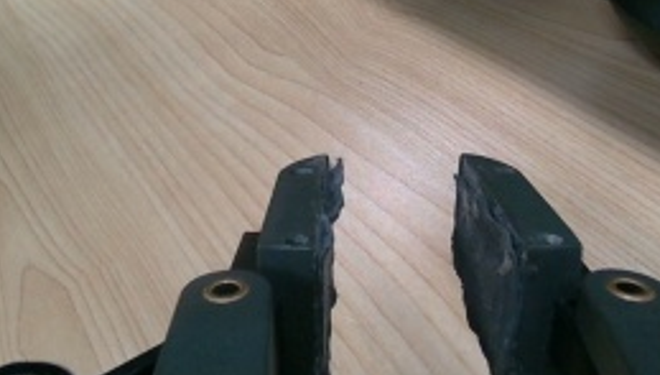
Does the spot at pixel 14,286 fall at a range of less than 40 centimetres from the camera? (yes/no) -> yes
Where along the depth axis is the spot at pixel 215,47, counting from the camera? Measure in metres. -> Estimated at 0.25 metres.
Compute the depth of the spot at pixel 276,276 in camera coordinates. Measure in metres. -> 0.08 metres, roughly.
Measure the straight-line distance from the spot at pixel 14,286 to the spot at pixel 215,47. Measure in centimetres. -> It's about 13 centimetres.
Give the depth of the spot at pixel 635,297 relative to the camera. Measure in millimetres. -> About 68 millimetres.
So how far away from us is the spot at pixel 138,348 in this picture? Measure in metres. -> Somewhere near 0.18 metres.
